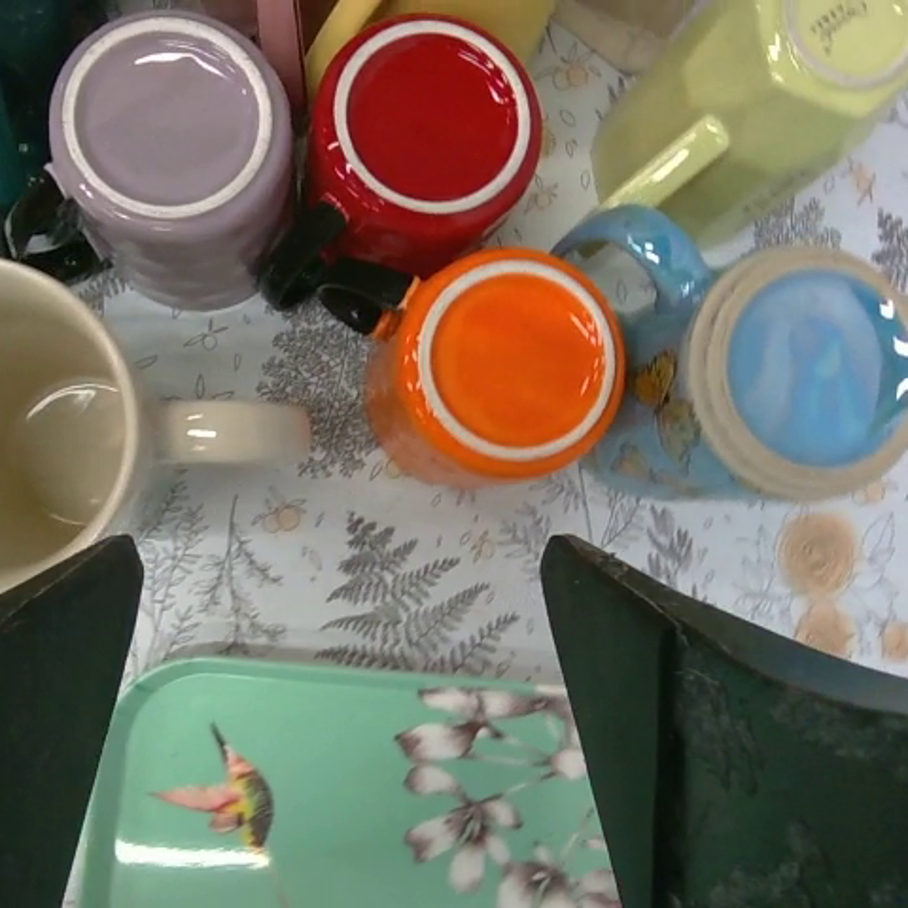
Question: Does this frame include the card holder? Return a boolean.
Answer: False

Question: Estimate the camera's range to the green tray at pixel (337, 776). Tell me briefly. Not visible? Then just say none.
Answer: The depth is 32.4 centimetres.

